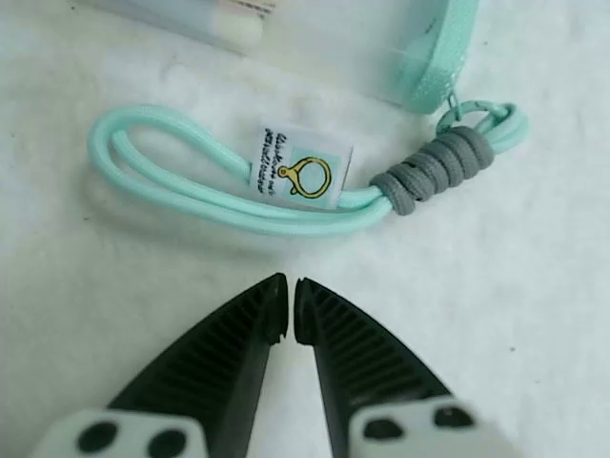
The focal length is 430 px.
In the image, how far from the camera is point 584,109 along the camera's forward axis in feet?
0.54

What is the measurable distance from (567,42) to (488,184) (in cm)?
6.6

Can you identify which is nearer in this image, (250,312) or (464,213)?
(250,312)

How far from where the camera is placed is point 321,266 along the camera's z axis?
0.15 metres

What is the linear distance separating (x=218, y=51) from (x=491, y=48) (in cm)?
10.2

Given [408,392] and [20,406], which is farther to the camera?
[20,406]

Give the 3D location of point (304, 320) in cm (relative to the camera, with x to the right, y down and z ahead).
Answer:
(-0.3, 2.6, 12.4)

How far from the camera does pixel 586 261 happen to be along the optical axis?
0.16 metres

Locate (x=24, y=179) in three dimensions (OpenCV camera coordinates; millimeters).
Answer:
(-96, -16, 142)

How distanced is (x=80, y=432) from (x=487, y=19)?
0.18m

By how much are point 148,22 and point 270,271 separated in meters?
0.10

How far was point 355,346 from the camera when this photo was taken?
10.1 cm

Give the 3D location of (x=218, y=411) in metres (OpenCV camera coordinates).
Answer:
(-0.018, 0.035, 0.082)

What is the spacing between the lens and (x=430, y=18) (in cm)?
15.8

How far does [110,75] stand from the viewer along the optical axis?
15.3cm

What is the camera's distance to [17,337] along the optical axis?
135 millimetres

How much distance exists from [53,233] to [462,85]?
0.500ft

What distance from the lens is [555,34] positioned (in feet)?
0.54

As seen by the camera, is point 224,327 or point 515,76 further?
point 515,76

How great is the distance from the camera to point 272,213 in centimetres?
14.3

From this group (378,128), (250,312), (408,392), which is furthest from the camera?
(378,128)

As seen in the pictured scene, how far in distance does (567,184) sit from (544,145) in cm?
1.7

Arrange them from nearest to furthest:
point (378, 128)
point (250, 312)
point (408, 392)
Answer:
point (408, 392)
point (250, 312)
point (378, 128)
